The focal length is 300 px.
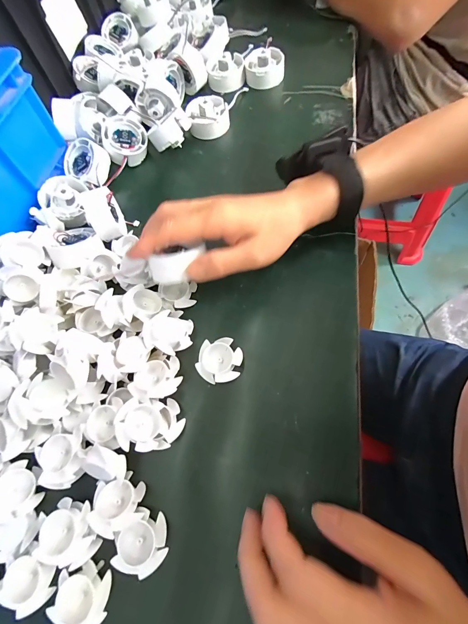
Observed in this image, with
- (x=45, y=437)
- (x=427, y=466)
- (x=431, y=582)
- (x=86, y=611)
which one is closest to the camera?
(x=431, y=582)

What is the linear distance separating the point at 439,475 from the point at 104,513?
0.361 metres

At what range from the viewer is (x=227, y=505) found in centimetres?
23.2

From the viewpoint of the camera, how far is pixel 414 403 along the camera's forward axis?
1.296ft

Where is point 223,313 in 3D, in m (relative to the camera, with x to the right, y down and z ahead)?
(-0.010, 0.002, 0.294)

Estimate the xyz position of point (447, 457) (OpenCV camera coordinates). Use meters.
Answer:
(0.252, 0.171, 0.356)

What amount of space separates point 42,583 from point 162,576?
90mm

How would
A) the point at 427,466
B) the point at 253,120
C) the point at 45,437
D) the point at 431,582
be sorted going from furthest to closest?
the point at 253,120 > the point at 427,466 > the point at 45,437 > the point at 431,582

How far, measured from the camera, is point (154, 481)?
245mm

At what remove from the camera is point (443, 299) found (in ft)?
3.446

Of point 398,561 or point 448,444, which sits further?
point 448,444

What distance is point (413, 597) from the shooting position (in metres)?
0.153

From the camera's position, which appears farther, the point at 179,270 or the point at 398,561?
the point at 179,270

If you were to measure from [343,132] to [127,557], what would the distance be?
1.328 ft

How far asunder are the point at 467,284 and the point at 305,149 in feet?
3.523

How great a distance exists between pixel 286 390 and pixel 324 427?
42 mm

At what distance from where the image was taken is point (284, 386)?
263mm

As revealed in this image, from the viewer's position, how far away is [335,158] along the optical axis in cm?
26.8

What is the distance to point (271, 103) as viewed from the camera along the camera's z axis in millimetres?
416

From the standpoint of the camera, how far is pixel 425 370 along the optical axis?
410mm

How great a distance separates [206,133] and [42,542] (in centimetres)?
44.9

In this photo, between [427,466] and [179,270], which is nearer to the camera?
[179,270]

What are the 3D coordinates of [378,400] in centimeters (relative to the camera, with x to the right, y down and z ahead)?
(19.7, 12.1, 41.2)
